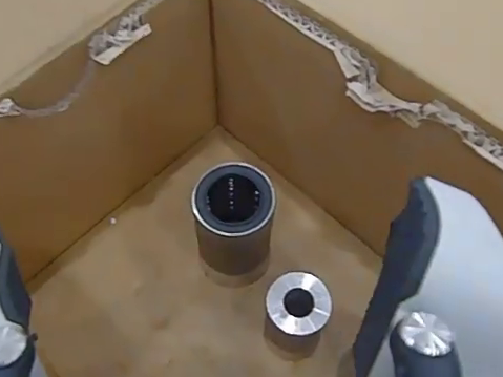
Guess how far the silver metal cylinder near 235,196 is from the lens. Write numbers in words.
thirty-two centimetres
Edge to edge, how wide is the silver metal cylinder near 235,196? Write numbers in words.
five centimetres
